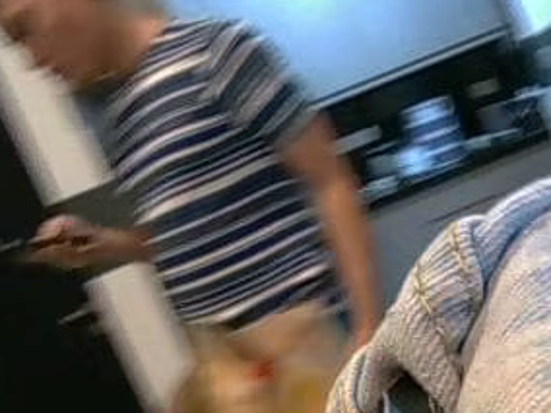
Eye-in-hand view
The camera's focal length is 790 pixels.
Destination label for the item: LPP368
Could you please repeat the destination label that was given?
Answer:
LPP368
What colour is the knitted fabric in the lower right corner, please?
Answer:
The knitted fabric is a pale grey with hints of blue and beige.
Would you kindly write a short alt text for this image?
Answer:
A tilted, blurry indoor view of someone looking down at an object in their hand, with knitted material in the foreground.
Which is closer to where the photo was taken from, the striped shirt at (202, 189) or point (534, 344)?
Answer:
point (534, 344)
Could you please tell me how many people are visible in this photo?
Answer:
There is one person visible.
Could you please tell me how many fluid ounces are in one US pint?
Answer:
There are 16 US fluid ounces in one US pint.
